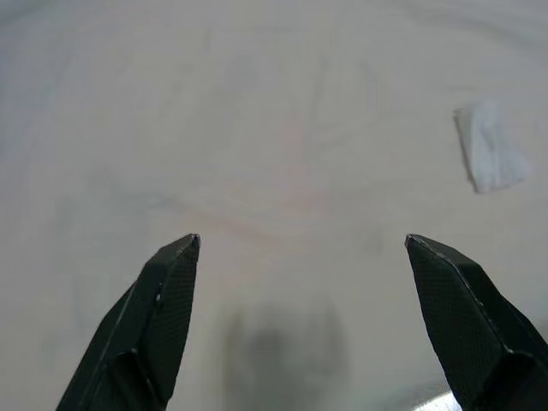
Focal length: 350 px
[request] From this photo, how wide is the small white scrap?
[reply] Roughly 5.0cm
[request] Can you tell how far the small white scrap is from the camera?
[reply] Roughly 34.1cm
